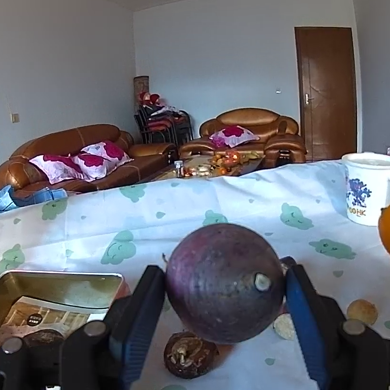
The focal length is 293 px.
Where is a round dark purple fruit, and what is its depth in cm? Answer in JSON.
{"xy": [224, 281], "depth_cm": 10.0}
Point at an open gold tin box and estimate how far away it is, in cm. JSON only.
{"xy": [61, 283], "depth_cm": 24.7}
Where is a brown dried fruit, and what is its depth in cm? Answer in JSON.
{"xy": [191, 356], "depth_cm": 18.4}
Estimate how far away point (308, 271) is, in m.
0.304
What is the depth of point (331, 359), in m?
0.067
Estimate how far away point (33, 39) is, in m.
2.291
